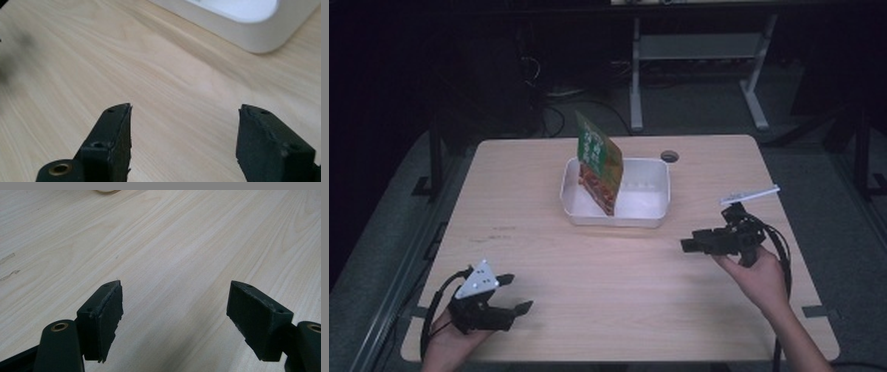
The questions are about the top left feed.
the tray seen at (271, 15) z-depth (cm): 17.4
the spot at (292, 170) z distance from camera (cm): 6.8
farther item, the spot at (95, 65) vs the spot at (266, 151): spot at (95, 65)
the spot at (130, 29) or the spot at (305, 20) nearer camera: spot at (305, 20)
the tray seen at (271, 15) / the spot at (174, 167) distance (cm): 13.1
the spot at (151, 36) / the spot at (130, 29) distance (cm): 3.6
